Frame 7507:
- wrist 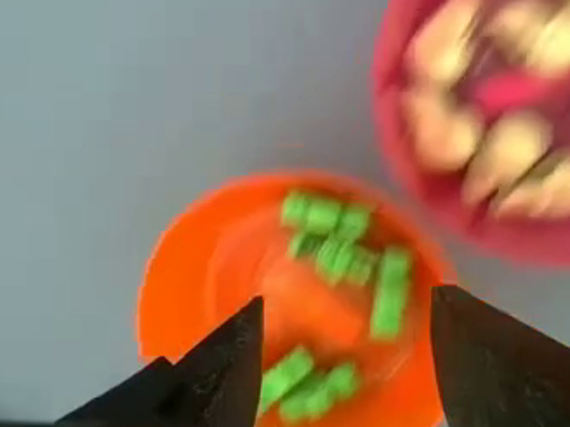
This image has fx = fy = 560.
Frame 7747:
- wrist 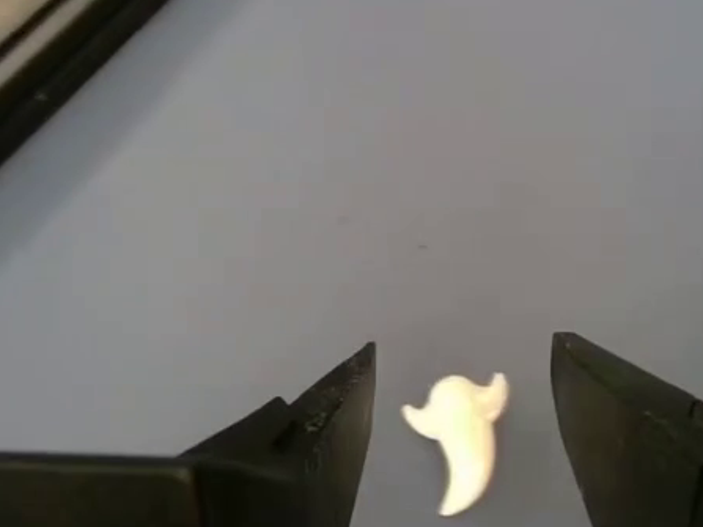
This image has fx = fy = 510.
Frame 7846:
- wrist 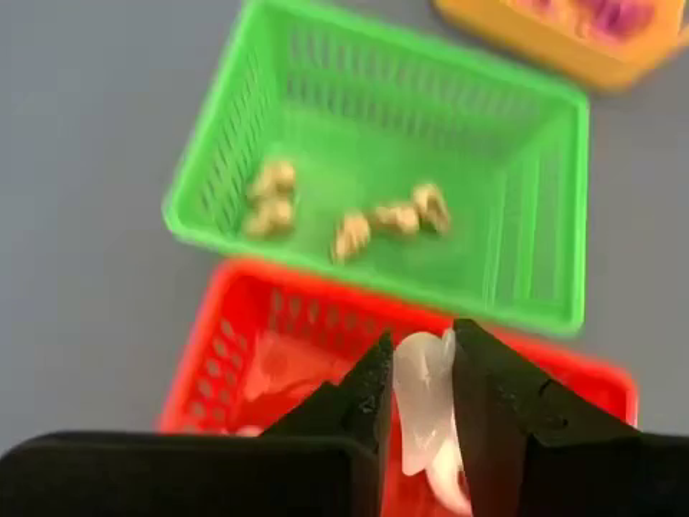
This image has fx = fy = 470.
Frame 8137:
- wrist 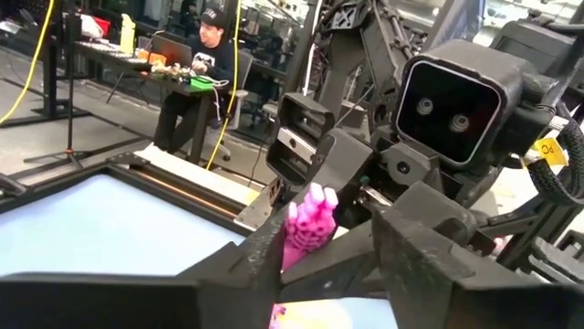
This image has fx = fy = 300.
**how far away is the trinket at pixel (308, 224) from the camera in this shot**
The depth is 110 millimeters.

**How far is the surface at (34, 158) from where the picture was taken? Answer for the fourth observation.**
1899 millimeters from the camera.

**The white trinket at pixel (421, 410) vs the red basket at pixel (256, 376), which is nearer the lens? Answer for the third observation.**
The white trinket is closest.

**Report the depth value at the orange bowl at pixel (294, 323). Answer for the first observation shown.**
247 millimeters from the camera.

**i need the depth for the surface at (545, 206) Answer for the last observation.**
Roughly 401 millimeters.

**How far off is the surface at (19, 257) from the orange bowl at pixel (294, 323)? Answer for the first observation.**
Close to 141 millimeters.

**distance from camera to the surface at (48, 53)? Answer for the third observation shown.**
239 millimeters, roughly.

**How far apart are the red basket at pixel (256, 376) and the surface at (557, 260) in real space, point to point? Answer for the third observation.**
Roughly 142 millimeters in a straight line.

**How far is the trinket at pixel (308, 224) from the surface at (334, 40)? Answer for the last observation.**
My estimate is 395 millimeters.

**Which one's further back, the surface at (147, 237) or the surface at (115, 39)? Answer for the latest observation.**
The surface at (115, 39), by depth.

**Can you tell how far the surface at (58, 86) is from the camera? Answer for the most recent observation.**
About 2657 millimeters from the camera.

